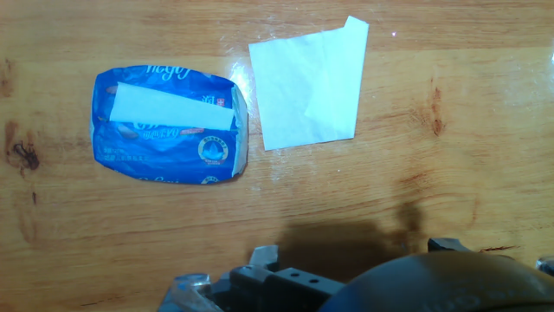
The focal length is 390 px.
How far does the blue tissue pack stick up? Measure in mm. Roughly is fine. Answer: ~46 millimeters
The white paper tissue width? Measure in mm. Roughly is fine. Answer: ~115 millimeters
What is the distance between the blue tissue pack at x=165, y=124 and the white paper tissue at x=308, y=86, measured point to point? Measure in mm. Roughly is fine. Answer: ~154 millimeters
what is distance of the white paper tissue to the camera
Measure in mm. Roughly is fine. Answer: ~423 millimeters
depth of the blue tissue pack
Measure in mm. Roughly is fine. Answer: ~386 millimeters
